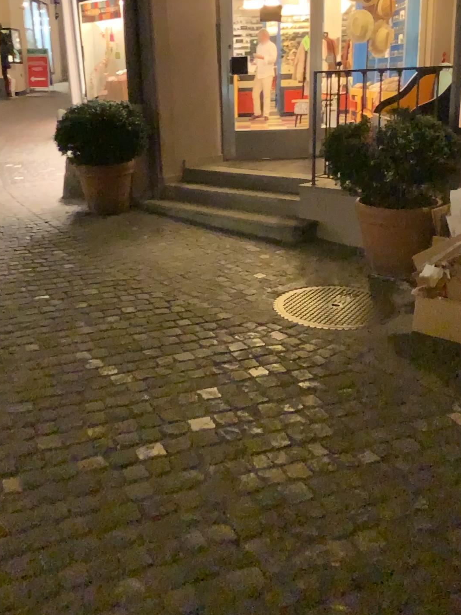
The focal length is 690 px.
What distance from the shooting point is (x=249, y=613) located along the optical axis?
1.84 m

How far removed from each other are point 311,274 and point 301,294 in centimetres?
41

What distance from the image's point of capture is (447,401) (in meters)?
2.96

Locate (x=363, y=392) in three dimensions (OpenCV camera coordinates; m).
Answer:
(0.58, 0.37, 3.03)

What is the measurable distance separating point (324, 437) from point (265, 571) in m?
0.78

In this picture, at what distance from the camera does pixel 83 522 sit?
2.18 meters

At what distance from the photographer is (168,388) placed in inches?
120

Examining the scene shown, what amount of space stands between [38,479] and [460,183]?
10.6 ft

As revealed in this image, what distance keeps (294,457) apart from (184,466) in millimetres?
406

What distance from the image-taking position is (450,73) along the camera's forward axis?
14.8 ft

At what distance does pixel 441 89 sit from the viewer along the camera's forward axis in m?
4.58

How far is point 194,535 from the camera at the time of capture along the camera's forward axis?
2.13 m

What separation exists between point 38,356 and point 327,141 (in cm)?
227

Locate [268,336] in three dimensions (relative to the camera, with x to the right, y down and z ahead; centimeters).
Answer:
(20, 15, 360)

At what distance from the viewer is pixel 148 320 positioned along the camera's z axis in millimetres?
3796

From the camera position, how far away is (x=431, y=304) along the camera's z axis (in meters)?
3.58

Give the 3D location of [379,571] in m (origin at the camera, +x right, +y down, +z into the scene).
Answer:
(0.42, 0.75, 1.99)

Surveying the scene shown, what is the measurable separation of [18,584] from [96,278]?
277 cm
